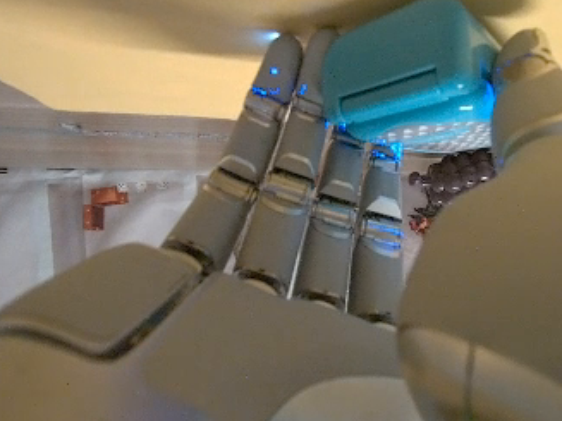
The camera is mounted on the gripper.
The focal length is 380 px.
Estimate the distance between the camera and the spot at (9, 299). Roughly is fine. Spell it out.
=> fifty-five centimetres
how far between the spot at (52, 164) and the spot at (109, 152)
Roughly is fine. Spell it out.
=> fourteen centimetres
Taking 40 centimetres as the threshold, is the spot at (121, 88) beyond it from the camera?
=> no
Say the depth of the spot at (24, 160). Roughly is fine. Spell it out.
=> forty-four centimetres
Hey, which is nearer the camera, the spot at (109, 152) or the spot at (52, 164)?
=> the spot at (109, 152)
